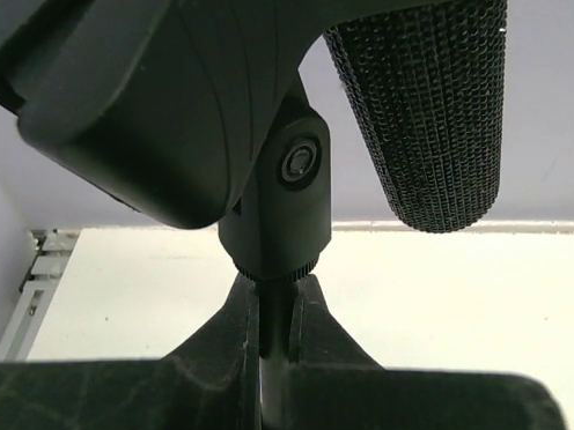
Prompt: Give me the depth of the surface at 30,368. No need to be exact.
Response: 4 cm.

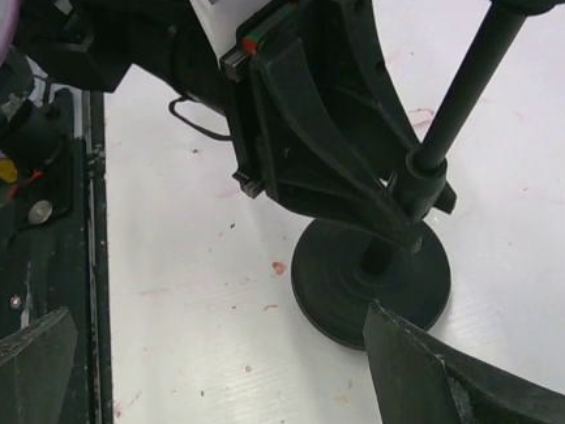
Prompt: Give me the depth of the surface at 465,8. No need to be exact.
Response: 52 cm.

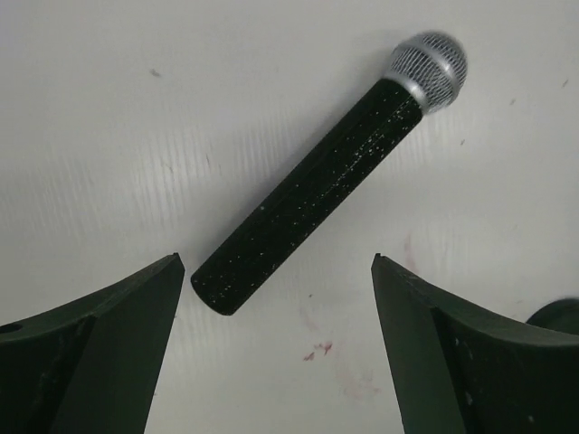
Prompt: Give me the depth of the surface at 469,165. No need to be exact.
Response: 28 cm.

